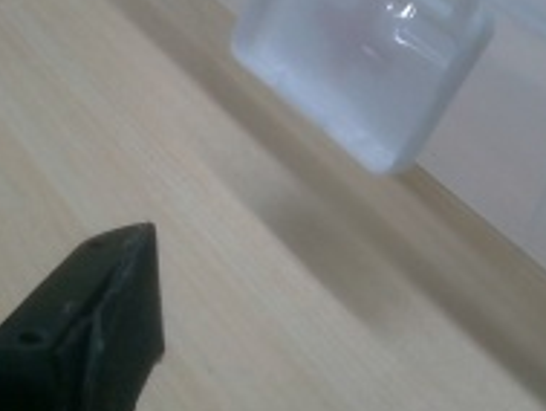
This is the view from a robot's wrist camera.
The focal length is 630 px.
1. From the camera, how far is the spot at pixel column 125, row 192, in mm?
Roughly 234 mm from the viewpoint.
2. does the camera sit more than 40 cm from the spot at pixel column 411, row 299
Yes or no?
No.
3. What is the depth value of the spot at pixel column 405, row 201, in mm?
The depth is 220 mm.
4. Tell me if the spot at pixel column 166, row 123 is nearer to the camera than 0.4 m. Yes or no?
Yes.
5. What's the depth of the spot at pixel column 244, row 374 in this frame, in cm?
That's 19.4 cm.
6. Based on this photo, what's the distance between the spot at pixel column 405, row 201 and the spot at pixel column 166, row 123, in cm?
Around 9.8 cm.
